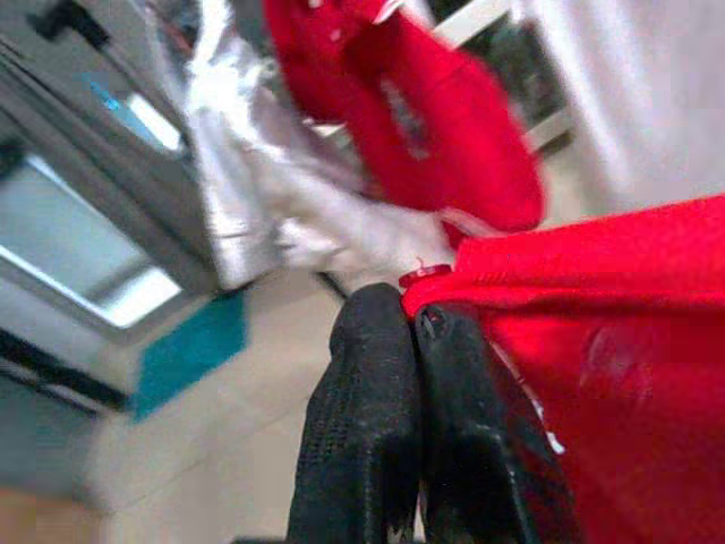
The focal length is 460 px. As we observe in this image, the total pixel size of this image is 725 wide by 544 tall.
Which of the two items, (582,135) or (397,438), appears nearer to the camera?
(397,438)

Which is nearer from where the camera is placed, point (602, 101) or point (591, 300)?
point (591, 300)

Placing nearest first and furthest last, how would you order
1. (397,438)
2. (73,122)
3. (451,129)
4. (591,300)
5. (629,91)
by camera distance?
(397,438) → (591,300) → (451,129) → (629,91) → (73,122)

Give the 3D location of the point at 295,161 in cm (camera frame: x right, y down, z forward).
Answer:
(-6.7, -10.4, 43.3)

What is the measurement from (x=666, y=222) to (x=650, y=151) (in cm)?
77.4

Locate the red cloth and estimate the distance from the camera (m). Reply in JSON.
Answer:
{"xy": [590, 340], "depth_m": 0.089}

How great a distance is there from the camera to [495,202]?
1.386ft

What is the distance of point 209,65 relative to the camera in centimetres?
40.7

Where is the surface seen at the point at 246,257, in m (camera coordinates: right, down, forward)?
(-0.143, -0.017, 0.552)

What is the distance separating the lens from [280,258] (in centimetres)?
59.5

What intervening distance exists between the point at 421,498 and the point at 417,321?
1.11 inches

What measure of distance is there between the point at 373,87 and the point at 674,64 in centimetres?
42.3

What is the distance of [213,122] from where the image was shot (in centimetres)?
42.1

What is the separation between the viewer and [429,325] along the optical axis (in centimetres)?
7.7

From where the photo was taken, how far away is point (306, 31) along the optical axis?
0.54m

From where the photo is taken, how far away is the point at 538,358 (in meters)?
0.09

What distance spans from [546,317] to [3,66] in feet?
4.40

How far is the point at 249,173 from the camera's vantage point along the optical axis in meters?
0.47
